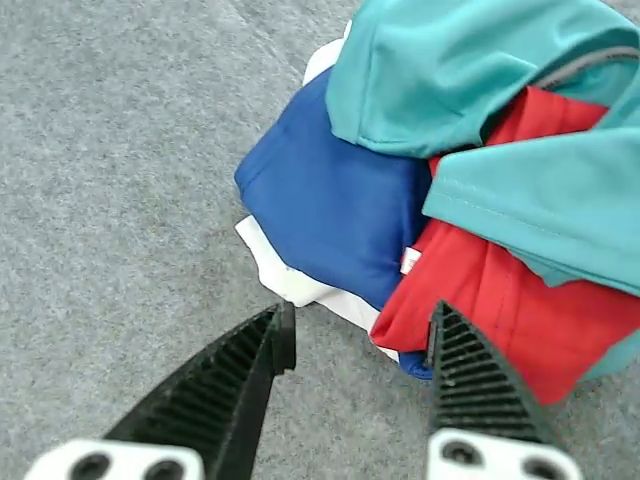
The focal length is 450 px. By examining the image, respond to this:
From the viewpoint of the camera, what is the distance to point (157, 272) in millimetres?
279

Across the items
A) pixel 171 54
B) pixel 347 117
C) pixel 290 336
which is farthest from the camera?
pixel 171 54

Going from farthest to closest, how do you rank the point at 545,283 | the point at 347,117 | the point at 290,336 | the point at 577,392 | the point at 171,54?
the point at 171,54
the point at 577,392
the point at 347,117
the point at 545,283
the point at 290,336

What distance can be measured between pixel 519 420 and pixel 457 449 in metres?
0.016

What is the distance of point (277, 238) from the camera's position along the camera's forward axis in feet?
0.813

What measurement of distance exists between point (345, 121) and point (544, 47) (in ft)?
0.313

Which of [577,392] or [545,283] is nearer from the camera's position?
[545,283]

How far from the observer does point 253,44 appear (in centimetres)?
30.4

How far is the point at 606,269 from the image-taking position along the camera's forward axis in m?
0.164

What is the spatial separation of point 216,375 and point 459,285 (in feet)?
0.427

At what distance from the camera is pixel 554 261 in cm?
17.3

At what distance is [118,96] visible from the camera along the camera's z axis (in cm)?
29.9

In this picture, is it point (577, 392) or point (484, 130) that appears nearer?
point (484, 130)

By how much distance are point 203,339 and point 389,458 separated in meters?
0.127

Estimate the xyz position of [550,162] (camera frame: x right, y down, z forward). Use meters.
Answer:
(0.092, -0.028, 0.174)

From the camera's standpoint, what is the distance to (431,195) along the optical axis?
19.6 cm

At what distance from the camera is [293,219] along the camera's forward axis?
9.74 inches

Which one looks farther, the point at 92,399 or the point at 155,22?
the point at 155,22

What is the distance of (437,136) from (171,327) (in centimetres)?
18.5

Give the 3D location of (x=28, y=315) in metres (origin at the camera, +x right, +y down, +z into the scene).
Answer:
(-0.169, 0.048, 0.276)

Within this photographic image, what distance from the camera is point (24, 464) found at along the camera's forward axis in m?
0.261

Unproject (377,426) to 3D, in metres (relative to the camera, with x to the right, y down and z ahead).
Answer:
(0.039, 0.110, 0.263)

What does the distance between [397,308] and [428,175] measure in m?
0.071
